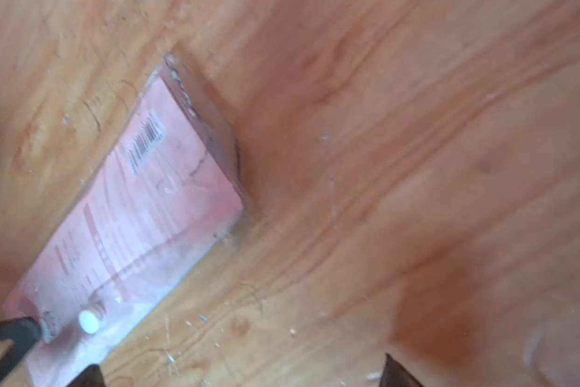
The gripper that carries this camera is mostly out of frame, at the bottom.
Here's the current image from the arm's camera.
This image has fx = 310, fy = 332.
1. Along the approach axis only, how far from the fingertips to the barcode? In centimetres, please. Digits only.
8.8
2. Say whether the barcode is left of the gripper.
yep
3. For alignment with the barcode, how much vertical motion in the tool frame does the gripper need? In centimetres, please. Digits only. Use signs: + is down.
-4.6
